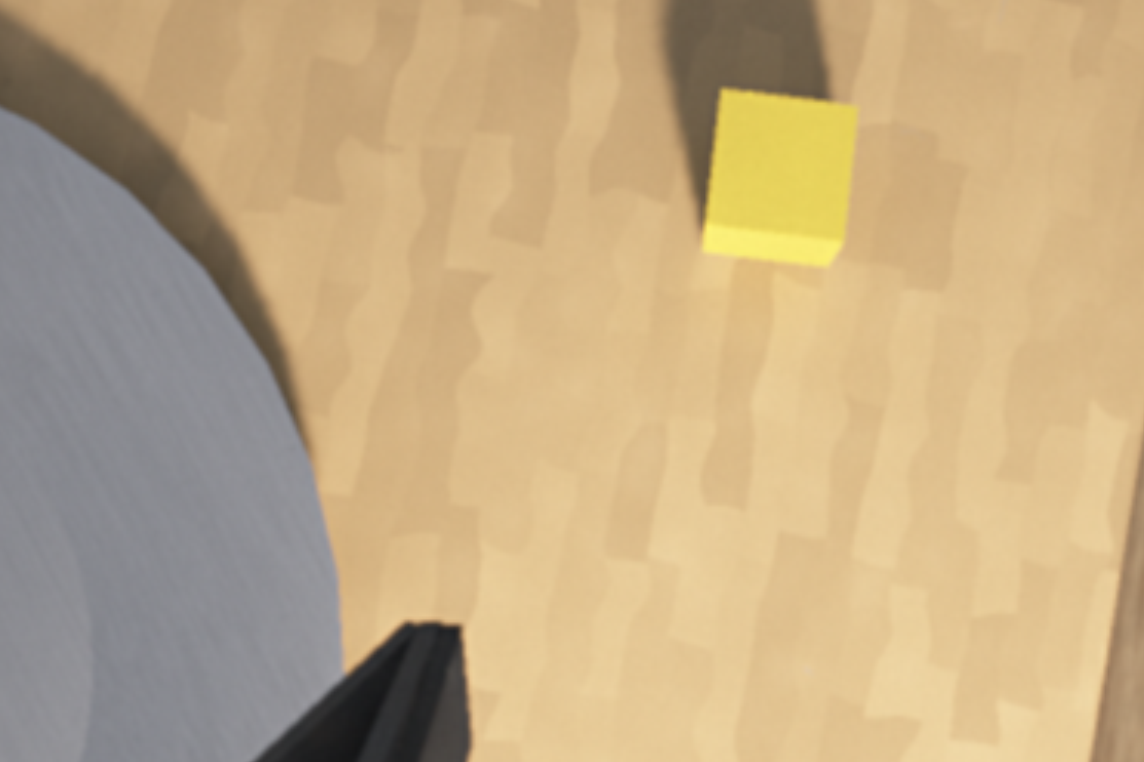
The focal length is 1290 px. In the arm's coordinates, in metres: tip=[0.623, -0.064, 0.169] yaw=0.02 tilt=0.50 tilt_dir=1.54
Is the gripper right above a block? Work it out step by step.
Block: at (781, 177)
Going straight down, the gripper lands at: (737, 574)
Gap right in the image ≈ 0.006 m
Gap up in the image ≈ 0.080 m
Image right, in the arm's axes = (cos(yaw), sin(yaw)) = (cos(0.02), sin(0.02)) = (1.000, 0.020)
Image up, in the arm's axes = (-sin(yaw), cos(yaw)) = (-0.020, 1.000)
Move = gap right × image right + gap up × image up = 0.006 × (1.000, 0.020) + 0.080 × (-0.020, 1.000) = (0.004, 0.080) m
Goal = tip + move = (0.623, -0.064) + (0.004, 0.080) = (0.627, 0.016) m
Distance to move = √(0.004² + 0.080²) = 0.080 m
Lined up (within 0.02 m)? 0.080 ≥ 0.02, so no
